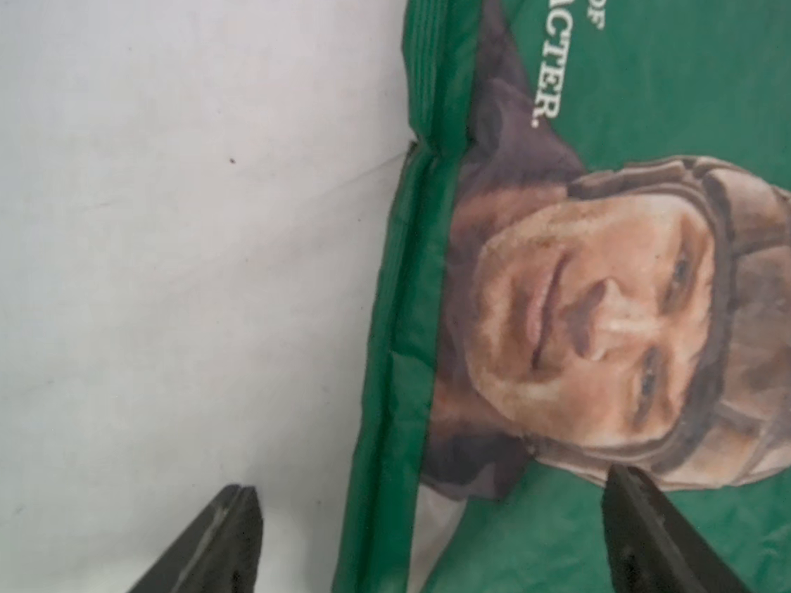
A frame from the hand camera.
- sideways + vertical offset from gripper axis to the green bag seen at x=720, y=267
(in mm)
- right by 73mm; up by 33mm
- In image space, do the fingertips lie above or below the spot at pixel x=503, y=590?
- above
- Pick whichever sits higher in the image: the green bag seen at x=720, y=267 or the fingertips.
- the green bag seen at x=720, y=267
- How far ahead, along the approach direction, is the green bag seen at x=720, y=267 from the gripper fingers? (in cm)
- approx. 3.0cm
